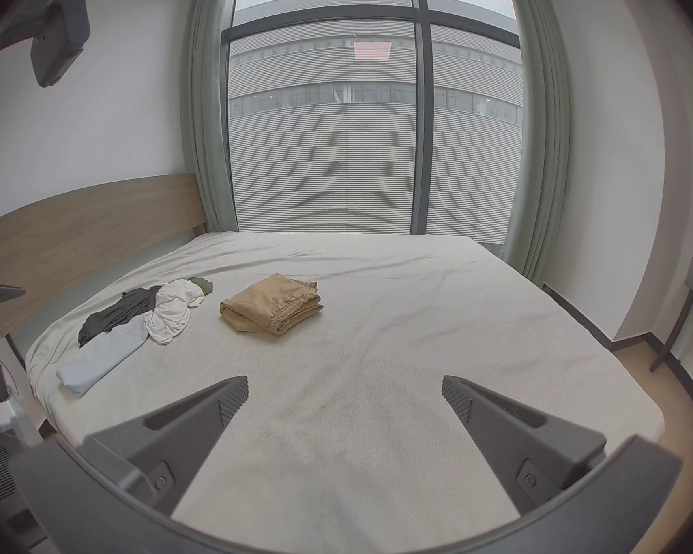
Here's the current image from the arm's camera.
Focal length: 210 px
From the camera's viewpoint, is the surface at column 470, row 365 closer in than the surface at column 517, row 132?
Yep
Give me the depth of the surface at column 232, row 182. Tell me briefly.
About 1.413 m from the camera.
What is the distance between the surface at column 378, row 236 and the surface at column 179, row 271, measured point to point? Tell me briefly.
I'd say 1.096 m.
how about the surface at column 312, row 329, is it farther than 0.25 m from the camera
Yep
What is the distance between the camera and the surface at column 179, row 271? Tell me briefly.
I'd say 0.809 m.
